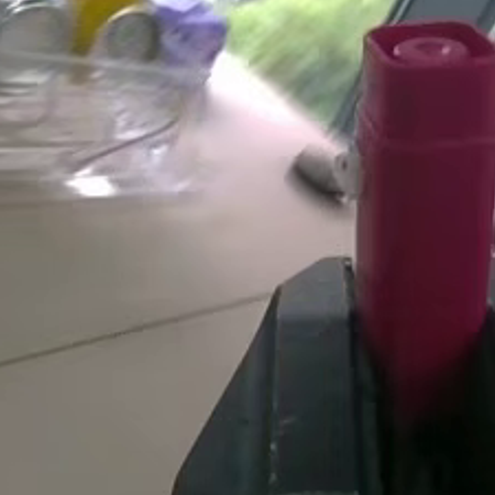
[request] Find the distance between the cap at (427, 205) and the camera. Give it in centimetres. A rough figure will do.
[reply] 7 cm
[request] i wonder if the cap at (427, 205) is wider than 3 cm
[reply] no
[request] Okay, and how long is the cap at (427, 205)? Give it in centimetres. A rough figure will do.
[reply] 3 cm
